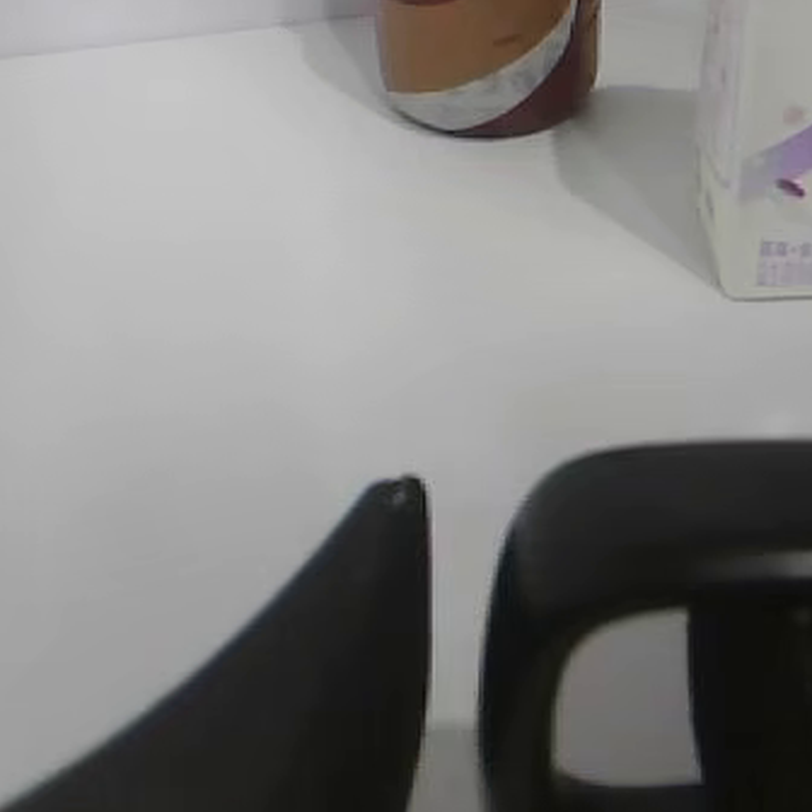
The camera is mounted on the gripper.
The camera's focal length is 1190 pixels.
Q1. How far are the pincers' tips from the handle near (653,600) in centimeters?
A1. 3.1

